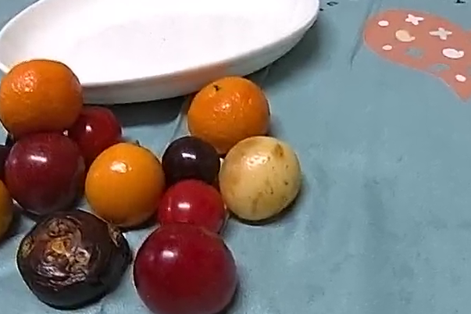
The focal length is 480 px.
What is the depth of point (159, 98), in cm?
28.1
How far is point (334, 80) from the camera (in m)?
0.304
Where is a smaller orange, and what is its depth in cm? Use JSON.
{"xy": [126, 183], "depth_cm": 21.1}
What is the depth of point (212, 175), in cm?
22.6
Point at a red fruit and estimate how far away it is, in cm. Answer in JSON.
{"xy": [182, 267], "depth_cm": 17.1}
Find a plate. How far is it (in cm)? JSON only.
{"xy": [151, 31], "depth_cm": 37.7}
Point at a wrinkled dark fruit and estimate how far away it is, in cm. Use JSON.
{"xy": [73, 257], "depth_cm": 19.1}
